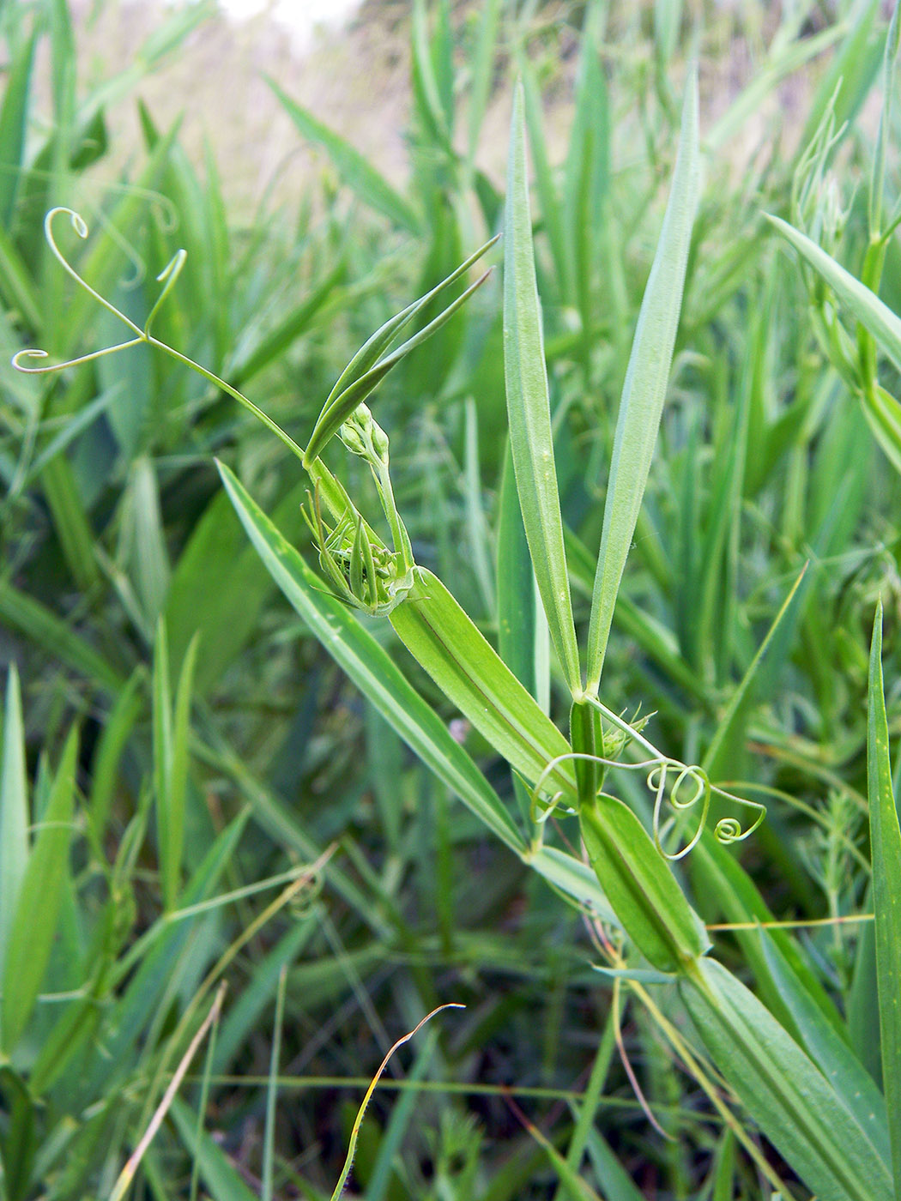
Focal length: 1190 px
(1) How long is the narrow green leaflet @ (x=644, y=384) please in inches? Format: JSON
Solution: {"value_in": 3.8}
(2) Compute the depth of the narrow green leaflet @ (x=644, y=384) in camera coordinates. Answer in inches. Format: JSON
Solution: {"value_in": 7.3}
